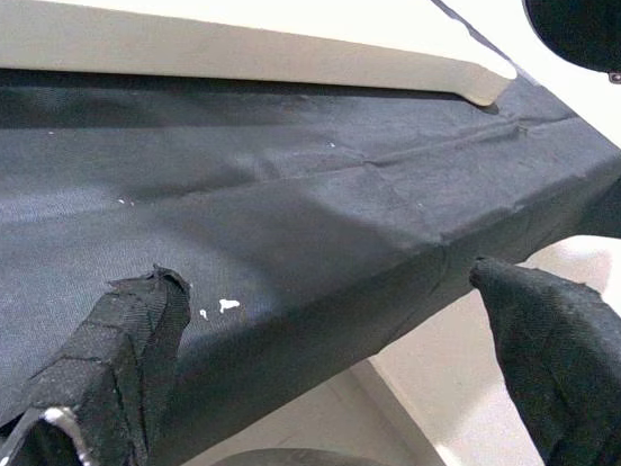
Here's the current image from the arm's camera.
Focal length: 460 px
depth of the point at [510, 70] = 48 centimeters
the point at [510, 70] to the point at [284, 250] straight line = 39 centimeters
the point at [356, 285] camera range = 23 centimeters
deeper of the point at [137, 430] and the point at [313, 231] = the point at [313, 231]
estimated depth of the point at [284, 250] = 22 centimeters
the point at [356, 285] to the point at [313, 231] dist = 4 centimeters
the point at [173, 297] z-depth = 9 centimeters
